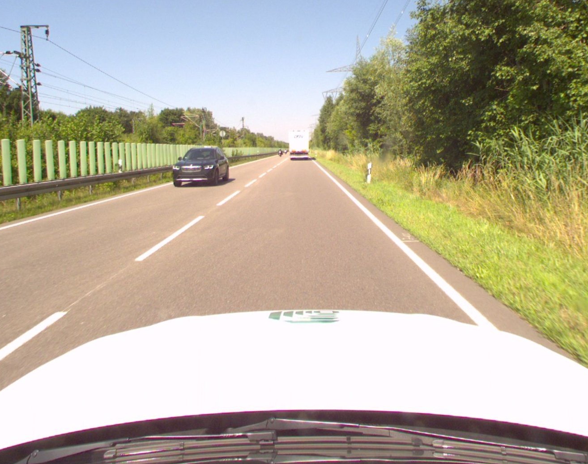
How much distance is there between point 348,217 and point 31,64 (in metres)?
26.1

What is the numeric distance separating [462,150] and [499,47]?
19.2ft

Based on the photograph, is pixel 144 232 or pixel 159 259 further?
pixel 144 232

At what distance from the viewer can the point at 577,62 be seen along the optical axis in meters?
8.31

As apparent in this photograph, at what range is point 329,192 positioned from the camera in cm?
1465

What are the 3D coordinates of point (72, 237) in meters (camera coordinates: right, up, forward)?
(-3.98, -0.06, 8.00)

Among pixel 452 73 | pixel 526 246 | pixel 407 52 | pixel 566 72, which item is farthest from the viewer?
pixel 407 52

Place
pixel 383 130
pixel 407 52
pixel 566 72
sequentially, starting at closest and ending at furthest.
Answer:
pixel 566 72
pixel 407 52
pixel 383 130

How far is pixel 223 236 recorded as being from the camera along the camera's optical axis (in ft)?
25.6

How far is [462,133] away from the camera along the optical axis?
51.4 ft

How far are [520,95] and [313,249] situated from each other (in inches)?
307

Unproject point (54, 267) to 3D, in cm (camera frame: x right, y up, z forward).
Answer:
(-318, -43, 601)

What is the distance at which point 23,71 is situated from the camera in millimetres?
25895

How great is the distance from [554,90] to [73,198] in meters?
14.8

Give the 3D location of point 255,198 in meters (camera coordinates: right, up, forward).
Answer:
(-1.20, 1.06, 13.52)

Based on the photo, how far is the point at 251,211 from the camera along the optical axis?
427 inches

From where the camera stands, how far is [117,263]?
20.3 ft

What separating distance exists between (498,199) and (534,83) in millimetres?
6416

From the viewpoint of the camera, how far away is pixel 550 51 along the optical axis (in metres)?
8.71

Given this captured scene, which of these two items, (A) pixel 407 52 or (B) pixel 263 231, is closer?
(B) pixel 263 231

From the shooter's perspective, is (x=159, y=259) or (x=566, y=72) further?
(x=566, y=72)

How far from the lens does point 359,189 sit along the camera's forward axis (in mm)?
15188

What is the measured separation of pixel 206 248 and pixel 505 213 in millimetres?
5628
